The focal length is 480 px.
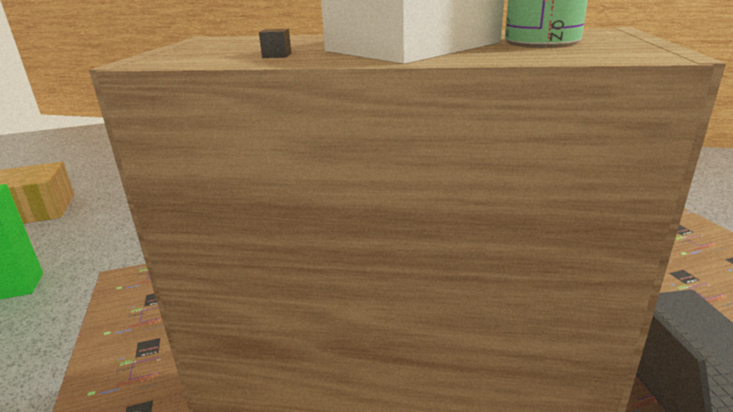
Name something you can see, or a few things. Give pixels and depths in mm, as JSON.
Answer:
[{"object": "block", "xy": [275, 42], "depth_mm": 418}]

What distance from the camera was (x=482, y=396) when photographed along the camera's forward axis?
0.501m

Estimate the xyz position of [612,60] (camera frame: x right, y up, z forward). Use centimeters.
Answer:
(18.2, 10.8, 35.9)

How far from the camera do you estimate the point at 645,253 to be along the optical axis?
0.401 metres

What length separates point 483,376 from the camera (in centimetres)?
48.8

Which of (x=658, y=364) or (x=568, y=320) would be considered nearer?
(x=568, y=320)

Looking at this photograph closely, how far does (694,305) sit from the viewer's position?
918 millimetres

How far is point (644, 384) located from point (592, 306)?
0.455 m

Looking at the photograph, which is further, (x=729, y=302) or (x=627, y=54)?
(x=729, y=302)

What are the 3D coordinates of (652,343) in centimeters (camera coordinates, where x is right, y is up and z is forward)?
(38.7, -18.7, 65.4)

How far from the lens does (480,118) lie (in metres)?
0.370

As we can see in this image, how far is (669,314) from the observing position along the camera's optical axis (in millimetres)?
898

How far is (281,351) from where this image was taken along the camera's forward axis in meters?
0.515

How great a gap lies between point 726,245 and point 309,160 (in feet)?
3.733

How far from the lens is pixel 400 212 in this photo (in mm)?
417

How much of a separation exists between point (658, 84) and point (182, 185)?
1.283 ft

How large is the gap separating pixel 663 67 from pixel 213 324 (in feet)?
1.527

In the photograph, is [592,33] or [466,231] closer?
[466,231]
